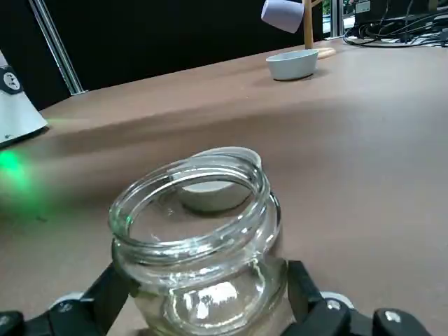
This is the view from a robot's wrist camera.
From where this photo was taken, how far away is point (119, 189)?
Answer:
approximately 29.8 centimetres
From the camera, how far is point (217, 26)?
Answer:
approximately 109.2 centimetres
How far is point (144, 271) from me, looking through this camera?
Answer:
approximately 12.3 centimetres
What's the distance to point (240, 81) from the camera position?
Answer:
approximately 70.2 centimetres
